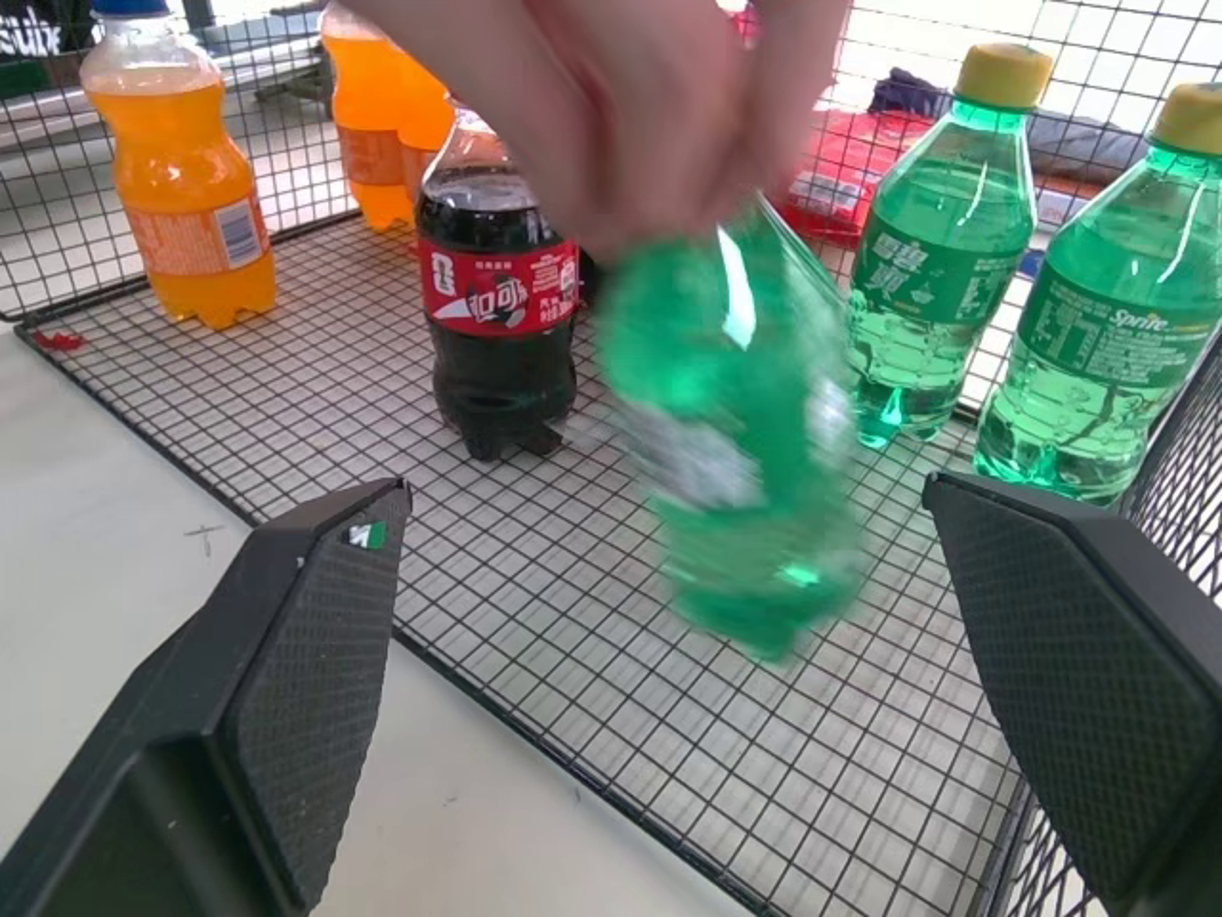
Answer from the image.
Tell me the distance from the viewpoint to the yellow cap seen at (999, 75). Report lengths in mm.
Looks like 253 mm.
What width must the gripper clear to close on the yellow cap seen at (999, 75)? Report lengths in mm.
28 mm
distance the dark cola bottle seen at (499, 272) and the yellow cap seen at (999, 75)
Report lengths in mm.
Close to 184 mm.
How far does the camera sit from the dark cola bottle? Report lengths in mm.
Depth: 271 mm.
